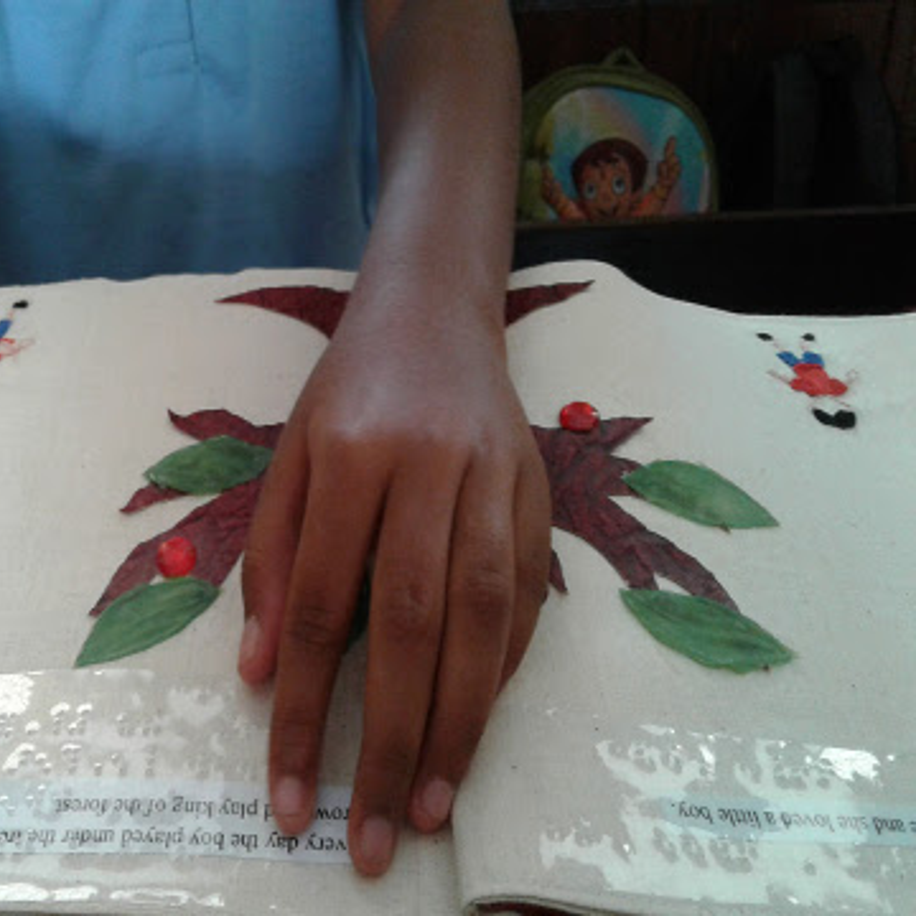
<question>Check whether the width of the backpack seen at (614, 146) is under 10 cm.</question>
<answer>No</answer>
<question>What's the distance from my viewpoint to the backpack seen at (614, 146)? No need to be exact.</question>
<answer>204 cm</answer>
